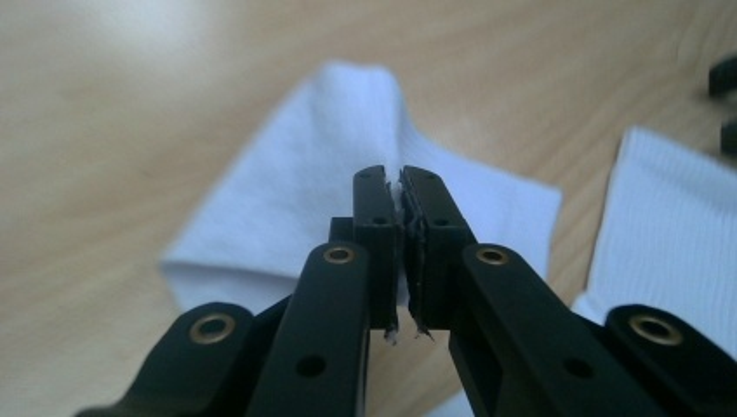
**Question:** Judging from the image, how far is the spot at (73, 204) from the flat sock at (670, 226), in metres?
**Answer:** 0.255 metres

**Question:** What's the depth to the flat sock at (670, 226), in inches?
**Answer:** 6.8 inches

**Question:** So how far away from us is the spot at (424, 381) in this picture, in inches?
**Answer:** 5.3 inches

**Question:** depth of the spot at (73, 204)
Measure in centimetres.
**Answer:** 14.3 centimetres

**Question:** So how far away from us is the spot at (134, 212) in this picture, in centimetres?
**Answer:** 14.5 centimetres

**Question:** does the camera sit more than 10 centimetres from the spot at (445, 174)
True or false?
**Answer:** True

